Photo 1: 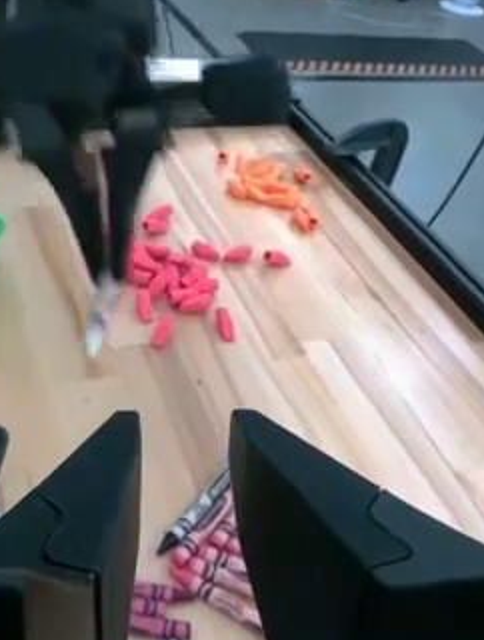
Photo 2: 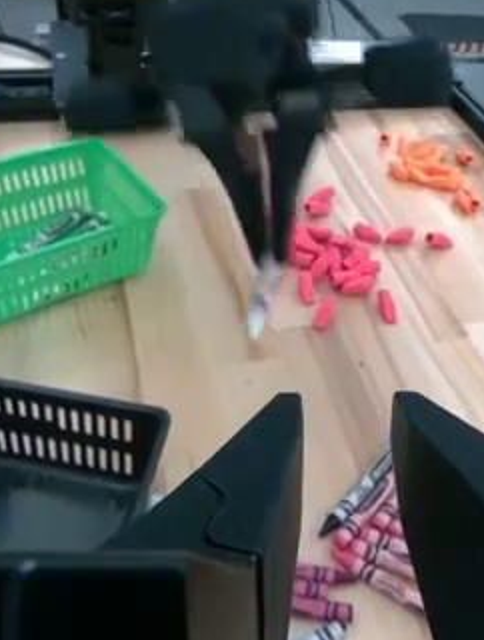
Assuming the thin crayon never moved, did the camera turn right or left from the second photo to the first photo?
right
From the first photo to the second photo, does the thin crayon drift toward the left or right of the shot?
right
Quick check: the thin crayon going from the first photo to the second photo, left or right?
right
